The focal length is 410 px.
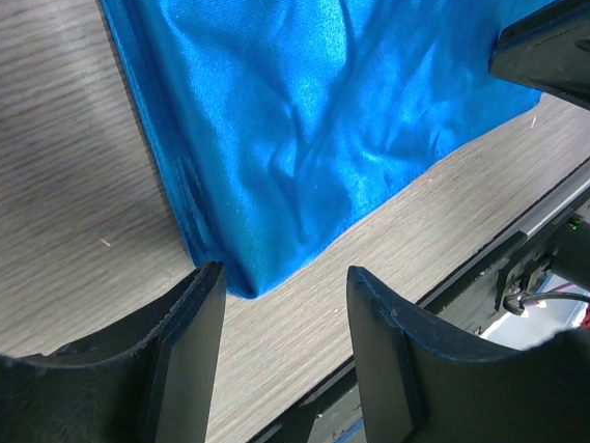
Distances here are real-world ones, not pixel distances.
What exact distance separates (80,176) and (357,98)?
0.108m

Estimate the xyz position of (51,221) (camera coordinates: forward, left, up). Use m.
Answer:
(0.119, 0.072, 0.000)

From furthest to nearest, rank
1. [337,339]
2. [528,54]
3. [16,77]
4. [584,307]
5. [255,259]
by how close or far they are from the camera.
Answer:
1. [584,307]
2. [337,339]
3. [528,54]
4. [255,259]
5. [16,77]

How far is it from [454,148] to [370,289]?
14.7 centimetres

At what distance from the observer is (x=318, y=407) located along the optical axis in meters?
0.295

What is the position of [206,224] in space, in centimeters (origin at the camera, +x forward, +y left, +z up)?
(14.9, 3.2, -0.1)

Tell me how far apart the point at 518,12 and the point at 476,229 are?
15.4 cm

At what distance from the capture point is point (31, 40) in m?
0.097

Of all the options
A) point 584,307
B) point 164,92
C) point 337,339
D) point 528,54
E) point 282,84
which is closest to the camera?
point 164,92

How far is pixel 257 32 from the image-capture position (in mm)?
127

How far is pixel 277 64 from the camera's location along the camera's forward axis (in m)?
0.136

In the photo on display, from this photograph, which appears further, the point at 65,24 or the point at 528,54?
the point at 528,54

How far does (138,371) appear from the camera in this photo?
66 millimetres

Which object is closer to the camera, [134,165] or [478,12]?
[134,165]

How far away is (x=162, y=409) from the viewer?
0.254ft

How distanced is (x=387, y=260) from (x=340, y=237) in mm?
54

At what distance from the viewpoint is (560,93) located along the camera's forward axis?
18.5cm

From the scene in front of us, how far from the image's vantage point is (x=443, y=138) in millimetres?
215

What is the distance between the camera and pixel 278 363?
22.9cm

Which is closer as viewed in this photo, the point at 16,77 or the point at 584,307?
the point at 16,77

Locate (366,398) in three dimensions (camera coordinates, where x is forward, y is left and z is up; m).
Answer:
(0.113, -0.020, -0.049)

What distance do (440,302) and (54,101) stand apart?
1.030 ft

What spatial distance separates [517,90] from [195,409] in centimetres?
23.8
